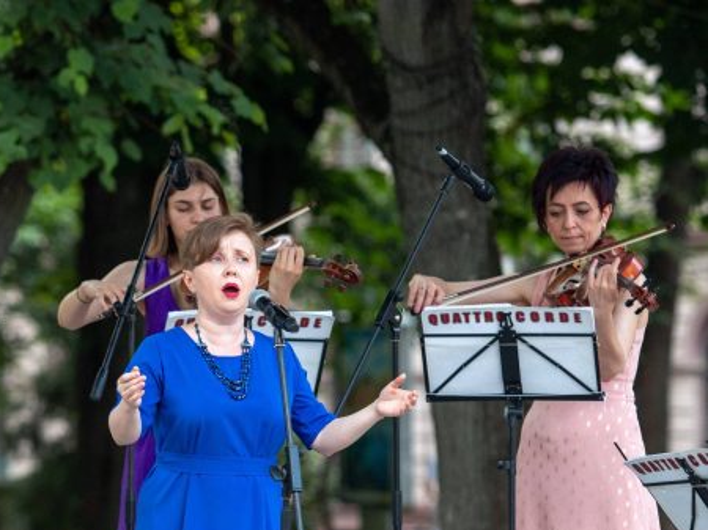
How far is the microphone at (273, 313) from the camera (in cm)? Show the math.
Edge pixels: (251, 293), (297, 331)
True size across the view ≈ 16.9 cm
Apparent size = √((297 − 251)² + (331 − 293)²) = 60 px
Focal length ≈ 3830 px
Depth = focal length × true size / apparent size = 3830 × 16.9 / 60 = 1078.8 cm
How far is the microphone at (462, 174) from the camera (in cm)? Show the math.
Edge pixels: (436, 148), (492, 199)
True size across the view ≈ 26.2 cm
Apparent size = √((492 − 436)² + (199 − 148)²) = 76 px
Depth = focal length × true size / apparent size = 3830 × 26.2 / 76 = 1320.3 cm
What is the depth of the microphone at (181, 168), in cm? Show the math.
Edge pixels: (176, 140), (181, 190)
True size across the view ≈ 17.4 cm
Apparent size = √((181 − 176)² + (190 − 140)²) = 50 px
Depth = focal length × true size / apparent size = 3830 × 17.4 / 50 = 1332.8 cm
